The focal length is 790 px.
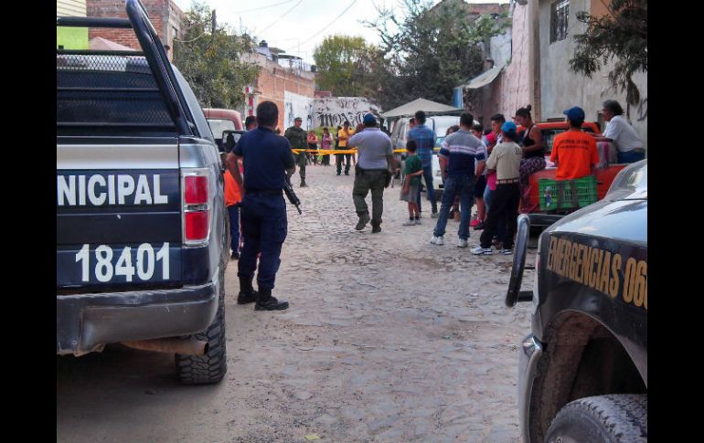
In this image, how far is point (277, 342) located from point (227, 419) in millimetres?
1685

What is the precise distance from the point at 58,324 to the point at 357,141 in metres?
8.65

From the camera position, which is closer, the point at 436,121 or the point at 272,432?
the point at 272,432

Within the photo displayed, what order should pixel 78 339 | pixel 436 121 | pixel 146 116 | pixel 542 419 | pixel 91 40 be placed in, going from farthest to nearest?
pixel 436 121 > pixel 91 40 > pixel 146 116 > pixel 78 339 > pixel 542 419

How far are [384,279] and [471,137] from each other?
2.84m

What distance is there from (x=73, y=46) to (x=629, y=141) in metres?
7.15

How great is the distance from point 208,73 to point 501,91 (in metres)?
9.62

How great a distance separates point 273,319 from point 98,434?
2.74 metres

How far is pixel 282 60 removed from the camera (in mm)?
77750

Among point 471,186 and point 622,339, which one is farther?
point 471,186

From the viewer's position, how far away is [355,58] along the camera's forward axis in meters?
77.8

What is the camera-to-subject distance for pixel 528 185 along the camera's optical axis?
10586mm

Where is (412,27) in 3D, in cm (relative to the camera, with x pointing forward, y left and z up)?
(3036, -232, 741)

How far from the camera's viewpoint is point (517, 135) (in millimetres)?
11281

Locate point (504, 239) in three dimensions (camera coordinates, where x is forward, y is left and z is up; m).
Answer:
(10.48, -2.01, -0.24)

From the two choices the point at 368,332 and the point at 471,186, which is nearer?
the point at 368,332

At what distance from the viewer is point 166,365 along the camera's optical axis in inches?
222

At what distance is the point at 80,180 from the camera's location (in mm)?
3980

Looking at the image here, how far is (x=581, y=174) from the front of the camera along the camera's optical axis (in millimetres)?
9680

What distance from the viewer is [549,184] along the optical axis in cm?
987

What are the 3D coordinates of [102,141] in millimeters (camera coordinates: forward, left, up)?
(4035, 1266, 409)

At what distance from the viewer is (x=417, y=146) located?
14.4 metres

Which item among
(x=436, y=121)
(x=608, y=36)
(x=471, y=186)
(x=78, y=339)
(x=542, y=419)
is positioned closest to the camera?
(x=542, y=419)
